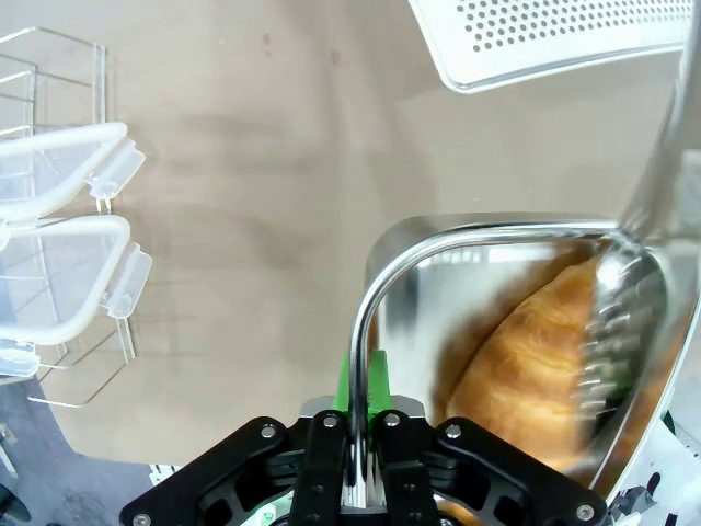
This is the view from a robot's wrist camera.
Operator: What's the z-distance of the point at (230,346) from the camera? Measure in m. Number only.
Robot: 0.356
Operator: Check which of the point at (174,396) and the point at (379,67) is farther from the camera.
Robot: point at (174,396)
Operator: How much distance lies between the point at (222,106) and the point at (328,32), point to point? Measure in m. Number only.
Robot: 0.106
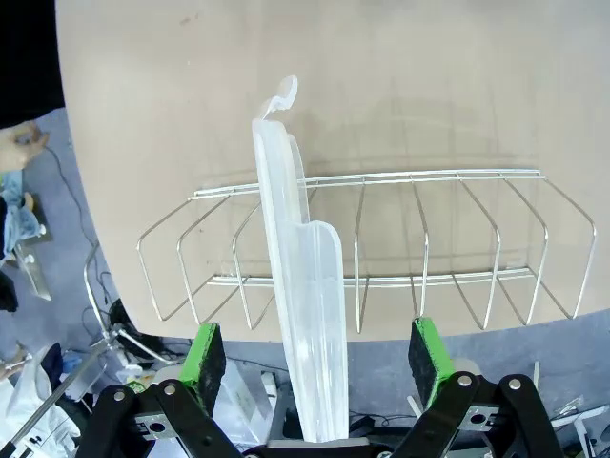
Operator: What's the z-distance of the point at (132,384) from the camera? Measure in m. Number only.
Robot: 1.506
Operator: Check which of the point at (425,66) and the point at (186,244) is farther from the camera.
Robot: point at (186,244)
Operator: How much distance lies between the point at (132,384) and the point at (186,244), point to point? Measure in m. Number only.
Robot: 1.609
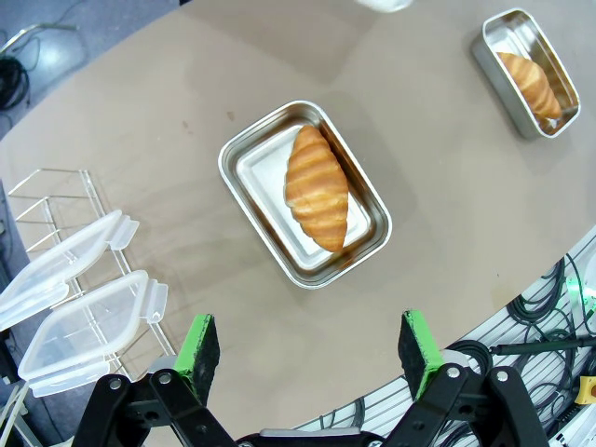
Operator: What's the z-distance of the point at (308,182) from the camera? Measure in m. Number only.
Robot: 0.359
Operator: Check which of the point at (70,316) and the point at (292,424) is farther from the camera.
Robot: point at (292,424)
Operator: How much distance lies between the point at (525,193) and the point at (398,361), point to point? Measure in m. Number only.
Robot: 0.304
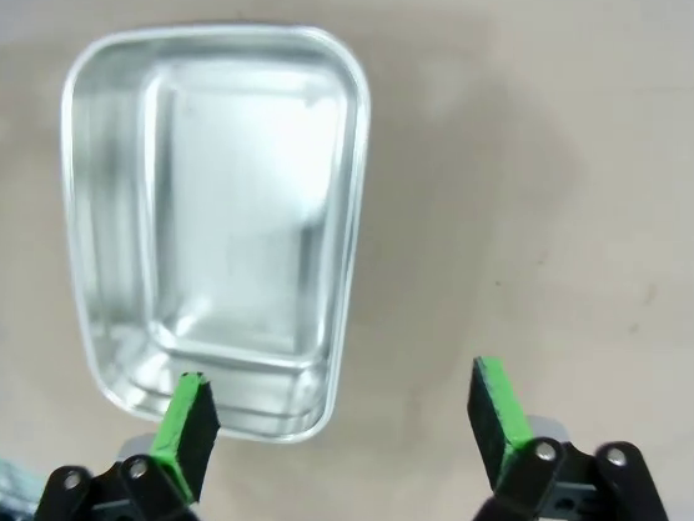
Operator: What's the z-distance of the point at (678,344) from the camera? Measure in m. Number only.
Robot: 0.231
Operator: Check which of the point at (41,476) and the point at (24,170) is farther from the camera.
Robot: point at (41,476)
Operator: How much distance lies between the point at (613,60) and the point at (678,344), point to point? Measure in m. Number only.
Robot: 0.179
